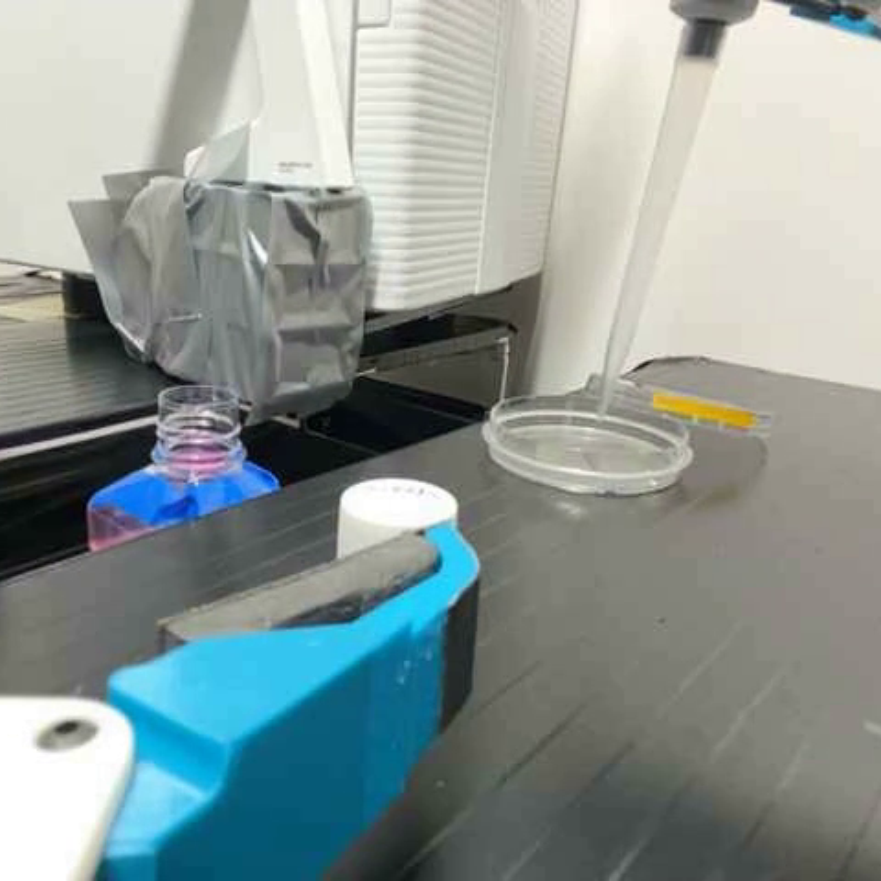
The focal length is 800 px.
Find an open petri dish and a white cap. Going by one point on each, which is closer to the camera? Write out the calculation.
Open petri dish: at (588, 446), depth ≈ 40.1 cm
White cap: at (399, 514), depth ≈ 25.3 cm
Depths: 25.3 < 40.1
Answer: white cap
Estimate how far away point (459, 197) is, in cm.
54.7
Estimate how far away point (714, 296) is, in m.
0.694
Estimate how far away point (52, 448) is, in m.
0.401
